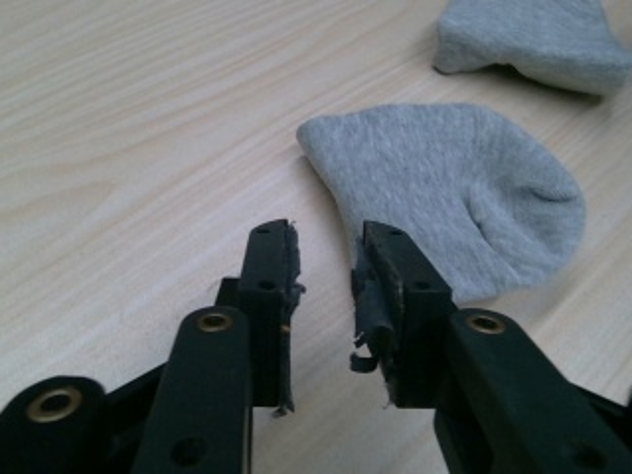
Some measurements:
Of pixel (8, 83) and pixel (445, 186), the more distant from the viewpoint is pixel (8, 83).
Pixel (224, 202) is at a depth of 15.9 cm.
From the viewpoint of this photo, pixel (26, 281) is 13.5 cm away.
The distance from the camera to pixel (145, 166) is 16.5 cm.
